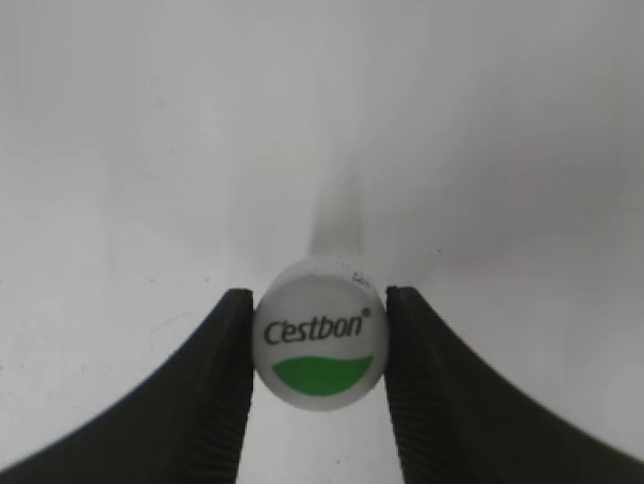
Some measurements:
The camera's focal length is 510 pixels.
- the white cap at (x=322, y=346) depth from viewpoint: 10.9 centimetres
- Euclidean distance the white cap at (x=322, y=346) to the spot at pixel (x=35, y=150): 9.1 centimetres
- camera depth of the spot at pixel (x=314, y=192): 13.3 centimetres
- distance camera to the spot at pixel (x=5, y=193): 13.7 centimetres
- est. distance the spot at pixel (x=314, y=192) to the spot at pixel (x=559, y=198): 6.2 centimetres
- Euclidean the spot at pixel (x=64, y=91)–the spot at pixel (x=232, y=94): 4.3 centimetres
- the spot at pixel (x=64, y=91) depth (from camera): 13.0 centimetres
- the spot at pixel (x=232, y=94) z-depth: 12.9 centimetres
